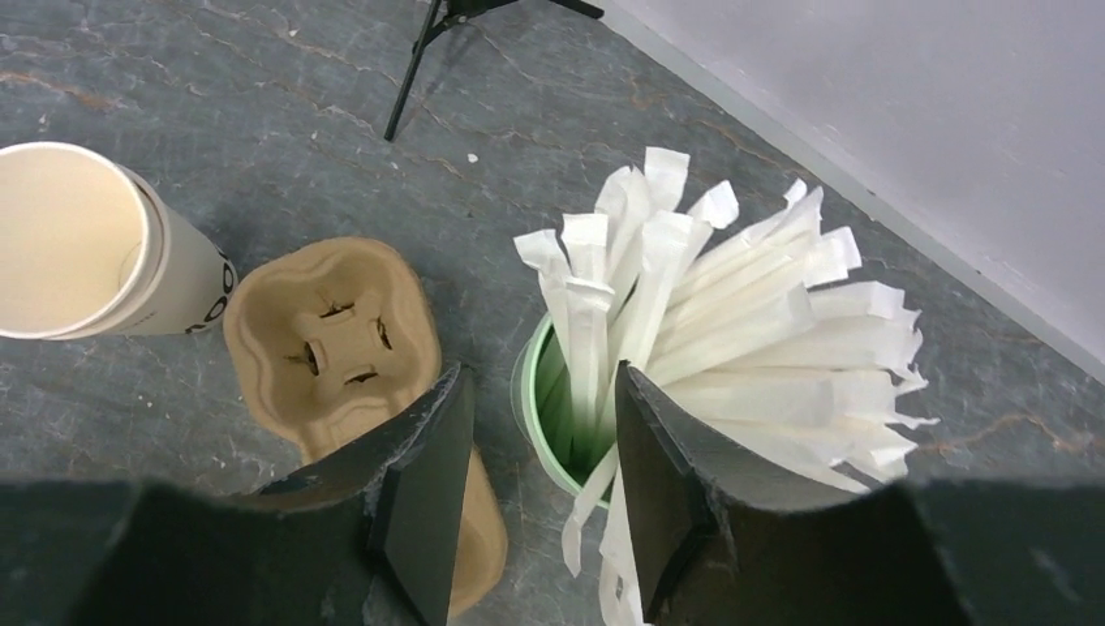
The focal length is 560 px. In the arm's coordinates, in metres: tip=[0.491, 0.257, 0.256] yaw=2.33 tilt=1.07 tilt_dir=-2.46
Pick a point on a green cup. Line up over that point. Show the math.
Green cup: pixel (554, 437)
Spot straight below the gripper: (501, 400)
Error right in the image: about 0.016 m
Error up in the image: about -0.019 m
Image right, in the arm's axes = (cos(yaw), sin(yaw)) = (cos(2.33), sin(2.33)) = (-0.688, 0.725)
Image up, in the arm's axes = (-sin(yaw), cos(yaw)) = (-0.725, -0.688)
Move = error right * image right + error up * image up = 0.016 * (-0.688, 0.725) + (-0.019) * (-0.725, -0.688) = (0.003, 0.025) m
Target = tip + move = (0.491, 0.257) + (0.003, 0.025) = (0.494, 0.282) m
Length of the move = sqrt(0.003^2 + 0.025^2) = 0.025 m
Lined up before moving (within 0.02 m)? 0.025 >= 0.02, so no
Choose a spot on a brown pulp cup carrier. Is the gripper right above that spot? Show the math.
Brown pulp cup carrier: pixel (326, 346)
Spot straight below the gripper: (501, 400)
Error right in the image: about -0.109 m
Error up in the image: about 0.032 m
Image right, in the arm's axes = (cos(yaw), sin(yaw)) = (cos(2.33), sin(2.33)) = (-0.688, 0.725)
Image up, in the arm's axes = (-sin(yaw), cos(yaw)) = (-0.725, -0.688)
Move = error right * image right + error up * image up = -0.109 * (-0.688, 0.725) + 0.032 * (-0.725, -0.688) = (0.052, -0.101) m
Target = tip + move = (0.491, 0.257) + (0.052, -0.101) = (0.543, 0.156) m
Length of the move = sqrt(0.052^2 + (-0.101)^2) = 0.114 m
Lined up (within 0.02 m)? 0.114 >= 0.02, so no
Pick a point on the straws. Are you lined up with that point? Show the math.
Straws: pixel (730, 326)
Spot straight below the gripper: (501, 400)
Error right in the image: about 0.073 m
Error up in the image: about 0.022 m
Image right, in the arm's axes = (cos(yaw), sin(yaw)) = (cos(2.33), sin(2.33)) = (-0.688, 0.725)
Image up, in the arm's axes = (-sin(yaw), cos(yaw)) = (-0.725, -0.688)
Move = error right * image right + error up * image up = 0.073 * (-0.688, 0.725) + 0.022 * (-0.725, -0.688) = (-0.066, 0.038) m
Target = tip + move = (0.491, 0.257) + (-0.066, 0.038) = (0.425, 0.295) m
Length of the move = sqrt((-0.066)^2 + 0.038^2) = 0.076 m
Lined up (within 0.02 m)? 0.076 >= 0.02, so no
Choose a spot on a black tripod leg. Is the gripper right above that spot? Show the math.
Black tripod leg: pixel (416, 65)
Spot straight below the gripper: (501, 400)
Error right in the image: about -0.062 m
Error up in the image: about 0.222 m
Image right, in the arm's axes = (cos(yaw), sin(yaw)) = (cos(2.33), sin(2.33)) = (-0.688, 0.725)
Image up, in the arm's axes = (-sin(yaw), cos(yaw)) = (-0.725, -0.688)
Move = error right * image right + error up * image up = -0.062 * (-0.688, 0.725) + 0.222 * (-0.725, -0.688) = (-0.118, -0.198) m
Target = tip + move = (0.491, 0.257) + (-0.118, -0.198) = (0.373, 0.059) m
Length of the move = sqrt((-0.118)^2 + (-0.198)^2) = 0.230 m
Lined up (within 0.02 m)? 0.230 >= 0.02, so no
